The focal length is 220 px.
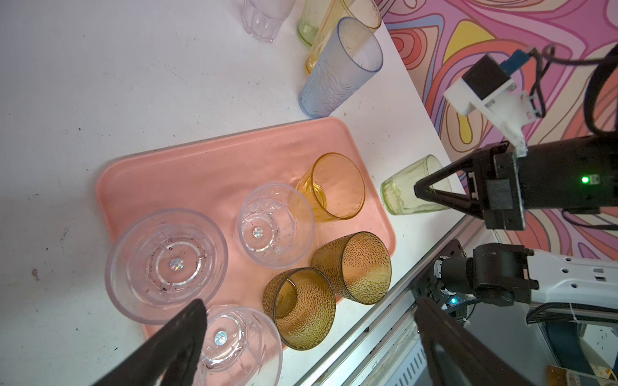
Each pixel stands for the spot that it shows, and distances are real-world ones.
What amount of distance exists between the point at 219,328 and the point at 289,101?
340 mm

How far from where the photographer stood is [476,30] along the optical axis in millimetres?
531

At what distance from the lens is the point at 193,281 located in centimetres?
24.4

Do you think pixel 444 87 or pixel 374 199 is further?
pixel 444 87

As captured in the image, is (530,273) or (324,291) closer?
(324,291)

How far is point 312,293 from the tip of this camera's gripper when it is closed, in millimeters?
191

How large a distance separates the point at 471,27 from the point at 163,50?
0.679 m

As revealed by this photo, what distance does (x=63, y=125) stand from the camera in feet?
0.768

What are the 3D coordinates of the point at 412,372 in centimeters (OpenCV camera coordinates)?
(16.6, 28.0, 35.3)

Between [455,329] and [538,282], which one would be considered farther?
[538,282]

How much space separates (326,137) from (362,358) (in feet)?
1.116

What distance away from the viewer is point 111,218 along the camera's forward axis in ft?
0.749

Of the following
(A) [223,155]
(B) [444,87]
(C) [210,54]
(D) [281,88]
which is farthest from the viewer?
(B) [444,87]

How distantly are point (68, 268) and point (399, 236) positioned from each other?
46.6cm

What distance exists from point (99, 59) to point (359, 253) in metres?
0.395

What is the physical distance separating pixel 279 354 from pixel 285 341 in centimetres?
1.5

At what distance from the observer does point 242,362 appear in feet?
0.790

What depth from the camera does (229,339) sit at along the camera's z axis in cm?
24.8

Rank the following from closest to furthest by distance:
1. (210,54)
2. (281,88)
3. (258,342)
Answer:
(258,342), (210,54), (281,88)

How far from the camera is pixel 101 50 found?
27.1 centimetres

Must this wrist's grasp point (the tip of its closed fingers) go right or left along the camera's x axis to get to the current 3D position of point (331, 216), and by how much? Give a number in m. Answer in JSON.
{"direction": "right", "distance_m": 0.024}

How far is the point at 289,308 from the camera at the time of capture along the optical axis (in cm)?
28.6

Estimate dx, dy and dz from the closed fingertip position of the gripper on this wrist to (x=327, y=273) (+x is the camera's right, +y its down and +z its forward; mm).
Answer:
(21, 44, 163)

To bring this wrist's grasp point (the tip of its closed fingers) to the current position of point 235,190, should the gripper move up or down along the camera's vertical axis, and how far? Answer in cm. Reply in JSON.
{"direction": "up", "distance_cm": 4.9}

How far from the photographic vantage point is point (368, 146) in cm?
46.0

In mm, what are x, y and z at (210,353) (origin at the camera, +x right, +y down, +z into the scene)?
(-110, 169, 237)

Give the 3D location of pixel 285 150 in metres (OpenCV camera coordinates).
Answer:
(-0.040, -0.059, 0.355)
